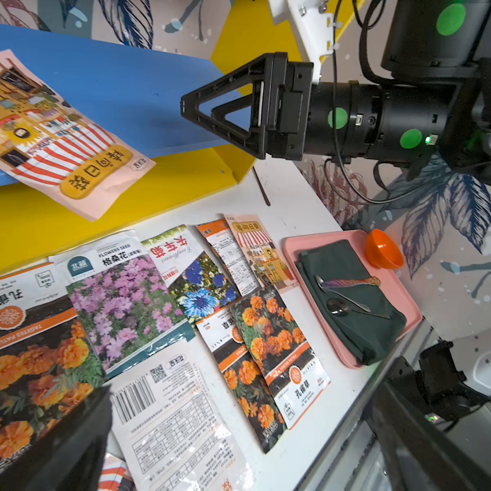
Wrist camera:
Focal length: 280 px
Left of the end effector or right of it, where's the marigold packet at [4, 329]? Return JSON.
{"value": "left"}

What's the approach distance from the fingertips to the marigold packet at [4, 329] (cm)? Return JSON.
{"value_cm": 14.5}

